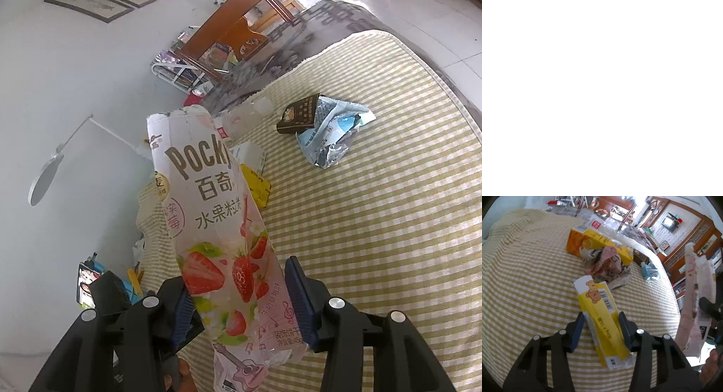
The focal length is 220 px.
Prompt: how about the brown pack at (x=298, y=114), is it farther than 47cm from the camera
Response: no

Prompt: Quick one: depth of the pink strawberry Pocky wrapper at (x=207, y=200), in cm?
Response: 9.5cm

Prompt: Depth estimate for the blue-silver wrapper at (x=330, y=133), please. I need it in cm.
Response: 19.9cm

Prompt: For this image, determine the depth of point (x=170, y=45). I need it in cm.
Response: 117.0cm

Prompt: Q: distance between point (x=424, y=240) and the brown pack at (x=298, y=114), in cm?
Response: 21.2cm

